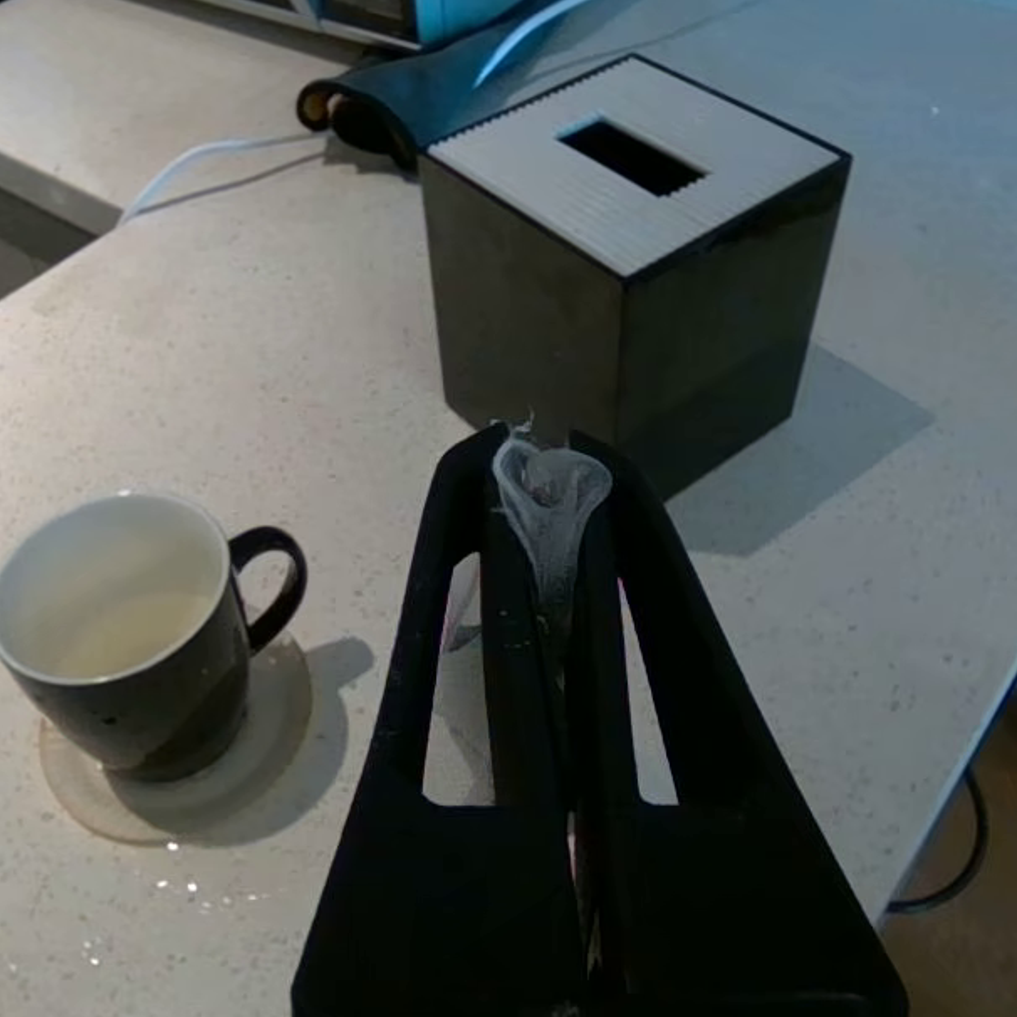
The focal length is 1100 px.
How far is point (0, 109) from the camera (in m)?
0.788
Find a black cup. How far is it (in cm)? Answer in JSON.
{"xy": [126, 641], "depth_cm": 41.4}
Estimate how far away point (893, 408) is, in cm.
54.5
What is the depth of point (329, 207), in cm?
68.9
